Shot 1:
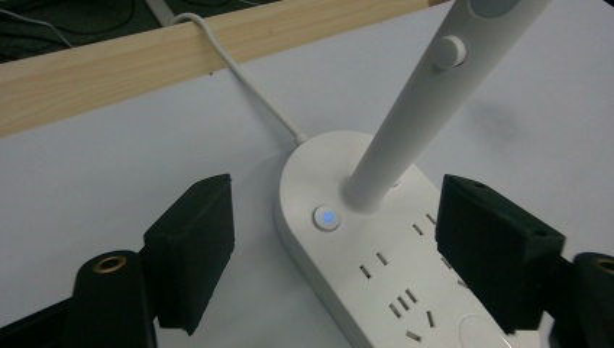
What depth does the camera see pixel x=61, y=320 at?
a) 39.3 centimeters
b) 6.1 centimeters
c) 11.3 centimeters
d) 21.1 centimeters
b) 6.1 centimeters
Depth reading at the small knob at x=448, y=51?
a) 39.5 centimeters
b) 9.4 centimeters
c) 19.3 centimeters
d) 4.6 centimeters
b) 9.4 centimeters
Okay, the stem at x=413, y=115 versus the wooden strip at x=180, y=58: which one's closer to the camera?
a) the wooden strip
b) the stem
b) the stem
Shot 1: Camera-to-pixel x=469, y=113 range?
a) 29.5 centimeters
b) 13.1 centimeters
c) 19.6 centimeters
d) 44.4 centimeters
a) 29.5 centimeters
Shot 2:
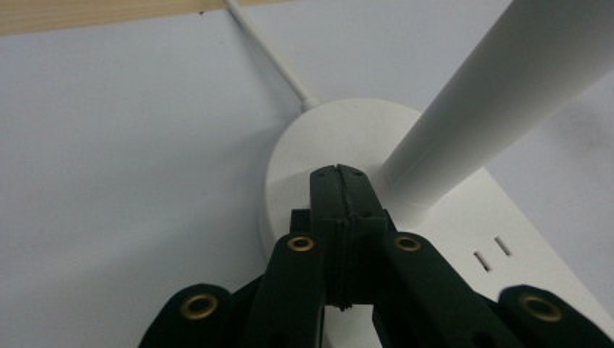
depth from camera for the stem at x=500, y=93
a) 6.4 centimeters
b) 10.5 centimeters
a) 6.4 centimeters
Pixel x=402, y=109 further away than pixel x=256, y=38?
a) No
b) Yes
a) No
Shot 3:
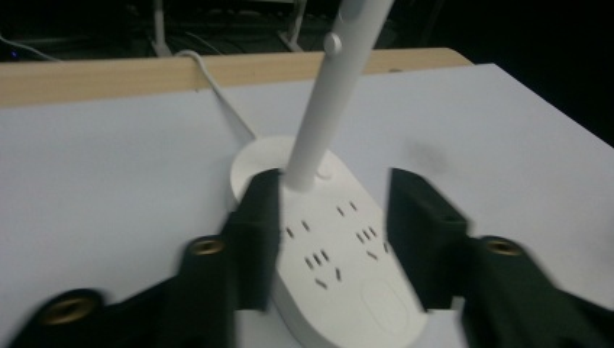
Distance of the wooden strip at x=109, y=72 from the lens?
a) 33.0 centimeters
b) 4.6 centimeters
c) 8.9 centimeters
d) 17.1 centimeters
a) 33.0 centimeters
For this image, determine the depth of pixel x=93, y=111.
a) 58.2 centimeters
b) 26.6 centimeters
b) 26.6 centimeters
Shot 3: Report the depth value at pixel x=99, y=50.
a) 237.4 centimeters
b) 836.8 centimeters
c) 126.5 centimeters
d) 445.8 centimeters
c) 126.5 centimeters
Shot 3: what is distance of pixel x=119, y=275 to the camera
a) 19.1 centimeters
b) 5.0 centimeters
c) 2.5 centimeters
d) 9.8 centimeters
a) 19.1 centimeters
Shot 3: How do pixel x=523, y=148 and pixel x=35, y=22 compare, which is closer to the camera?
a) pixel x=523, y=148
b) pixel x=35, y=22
a) pixel x=523, y=148
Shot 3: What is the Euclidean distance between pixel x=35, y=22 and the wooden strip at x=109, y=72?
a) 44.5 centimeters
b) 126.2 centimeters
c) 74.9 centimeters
b) 126.2 centimeters
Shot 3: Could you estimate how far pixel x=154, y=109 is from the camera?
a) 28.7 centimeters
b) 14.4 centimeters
a) 28.7 centimeters
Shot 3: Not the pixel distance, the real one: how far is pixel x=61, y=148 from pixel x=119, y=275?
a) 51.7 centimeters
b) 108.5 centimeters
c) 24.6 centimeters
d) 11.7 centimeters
d) 11.7 centimeters
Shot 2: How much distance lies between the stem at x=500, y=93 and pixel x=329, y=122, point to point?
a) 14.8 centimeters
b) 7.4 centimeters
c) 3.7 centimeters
b) 7.4 centimeters
